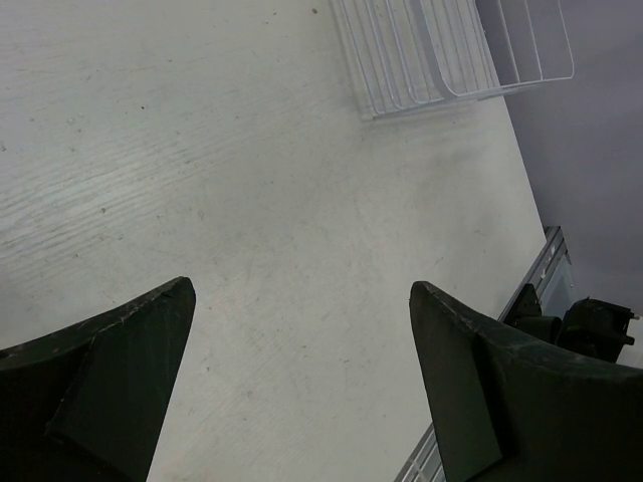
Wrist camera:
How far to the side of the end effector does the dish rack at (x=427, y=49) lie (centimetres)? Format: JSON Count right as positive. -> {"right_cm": 10.5}
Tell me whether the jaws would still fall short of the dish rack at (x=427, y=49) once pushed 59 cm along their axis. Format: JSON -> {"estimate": false}
